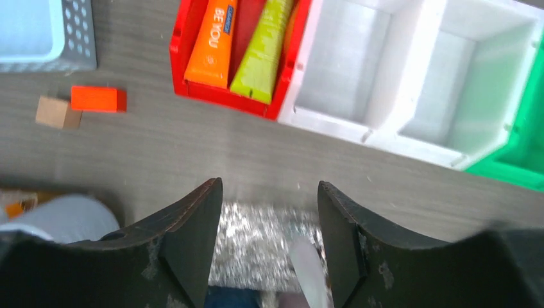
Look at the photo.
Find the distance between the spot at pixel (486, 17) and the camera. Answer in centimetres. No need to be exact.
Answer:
30
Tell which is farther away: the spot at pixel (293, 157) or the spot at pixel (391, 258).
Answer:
spot at pixel (293, 157)
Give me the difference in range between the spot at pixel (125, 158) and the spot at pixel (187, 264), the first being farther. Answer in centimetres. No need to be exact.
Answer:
26
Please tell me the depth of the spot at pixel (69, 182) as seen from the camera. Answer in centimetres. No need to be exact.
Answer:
34
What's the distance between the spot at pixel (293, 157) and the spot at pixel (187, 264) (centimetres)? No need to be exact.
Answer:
28
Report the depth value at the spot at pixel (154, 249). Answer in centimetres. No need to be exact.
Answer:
7
